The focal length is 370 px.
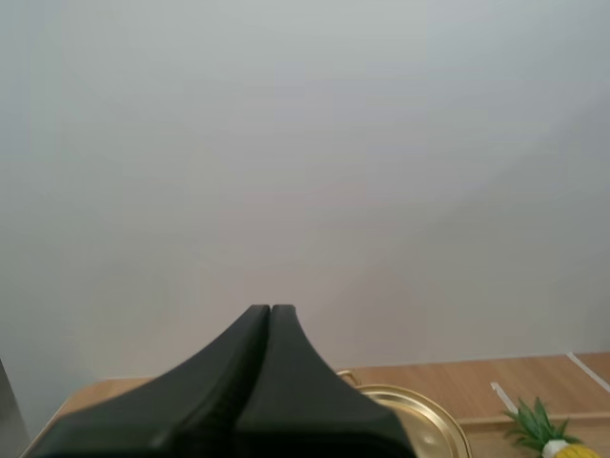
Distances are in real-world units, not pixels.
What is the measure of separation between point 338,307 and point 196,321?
0.23 meters

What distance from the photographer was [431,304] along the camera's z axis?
1.964ft

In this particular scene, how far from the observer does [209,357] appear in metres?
0.08

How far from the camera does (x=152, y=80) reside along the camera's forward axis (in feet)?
1.57

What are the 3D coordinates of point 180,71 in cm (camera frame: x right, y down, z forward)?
(-16.9, -20.3, 47.6)

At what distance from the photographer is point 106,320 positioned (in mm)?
582

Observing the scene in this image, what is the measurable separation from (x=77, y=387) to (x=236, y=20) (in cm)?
62.6

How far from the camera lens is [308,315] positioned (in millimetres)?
595

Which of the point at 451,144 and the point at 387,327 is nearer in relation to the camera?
the point at 451,144

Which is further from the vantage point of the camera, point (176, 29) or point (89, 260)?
point (89, 260)

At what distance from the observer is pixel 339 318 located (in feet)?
1.97

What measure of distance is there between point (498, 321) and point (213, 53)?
593 millimetres

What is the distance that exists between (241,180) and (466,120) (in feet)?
1.07

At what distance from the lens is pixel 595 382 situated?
0.57m

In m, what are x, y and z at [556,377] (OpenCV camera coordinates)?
(0.388, 0.237, 0.582)

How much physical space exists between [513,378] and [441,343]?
11.7 cm

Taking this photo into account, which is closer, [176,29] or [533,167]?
[176,29]

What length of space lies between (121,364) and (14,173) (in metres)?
0.33

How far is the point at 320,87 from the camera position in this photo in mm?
491

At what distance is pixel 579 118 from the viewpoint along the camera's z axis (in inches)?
20.52

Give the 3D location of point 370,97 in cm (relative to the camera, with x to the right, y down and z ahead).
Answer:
(7.9, -17.5, 49.8)
